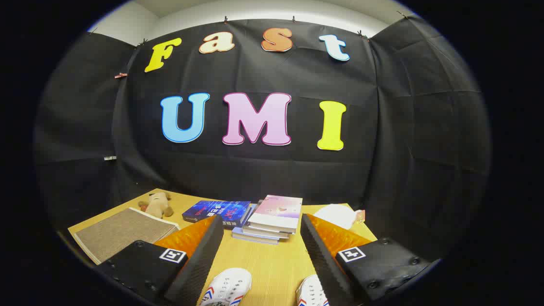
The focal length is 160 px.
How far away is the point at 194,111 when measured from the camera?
32.60 inches

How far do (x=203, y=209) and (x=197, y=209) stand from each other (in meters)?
0.029

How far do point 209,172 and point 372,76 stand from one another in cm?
127.1

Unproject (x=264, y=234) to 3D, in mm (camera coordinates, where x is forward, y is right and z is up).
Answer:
(463, -24, -308)

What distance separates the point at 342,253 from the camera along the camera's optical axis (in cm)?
6.4

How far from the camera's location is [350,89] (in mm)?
807

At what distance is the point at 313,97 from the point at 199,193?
37.56 inches

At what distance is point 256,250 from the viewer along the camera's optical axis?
1.388 feet

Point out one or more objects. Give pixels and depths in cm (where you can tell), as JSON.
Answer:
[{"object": "blue book", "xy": [217, 212]}, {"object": "small plush toy", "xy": [158, 204], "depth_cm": 56.3}, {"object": "wooden table", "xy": [270, 263], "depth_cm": 35.8}, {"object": "brown ridged mat", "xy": [120, 231]}]

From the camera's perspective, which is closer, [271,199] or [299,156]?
[271,199]

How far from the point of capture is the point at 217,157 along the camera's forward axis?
867 mm

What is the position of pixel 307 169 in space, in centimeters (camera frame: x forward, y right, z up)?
(87.8, 20.2, -10.8)

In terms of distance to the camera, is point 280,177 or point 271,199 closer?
point 271,199

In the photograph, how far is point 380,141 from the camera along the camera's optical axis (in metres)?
0.828

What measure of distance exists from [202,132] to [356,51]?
1.203m

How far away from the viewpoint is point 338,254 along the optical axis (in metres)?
0.066

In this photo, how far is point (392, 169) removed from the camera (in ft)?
2.453
